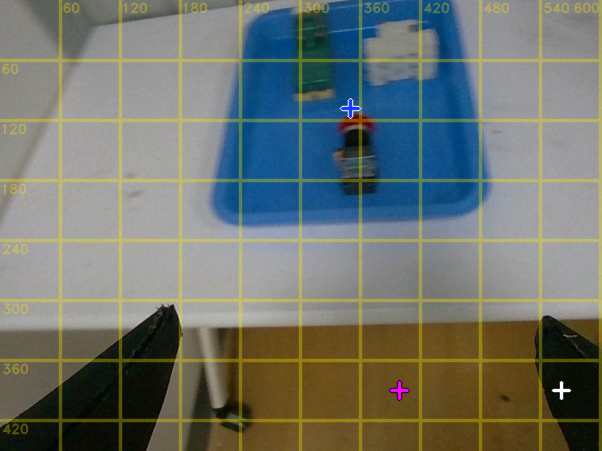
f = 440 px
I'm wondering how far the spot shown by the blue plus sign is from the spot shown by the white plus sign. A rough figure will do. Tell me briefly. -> Looks like 439mm.
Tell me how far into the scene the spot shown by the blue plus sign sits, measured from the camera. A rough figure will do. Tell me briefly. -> I'd say 496mm.
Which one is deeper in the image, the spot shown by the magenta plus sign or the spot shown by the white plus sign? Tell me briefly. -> My answer is the spot shown by the magenta plus sign.
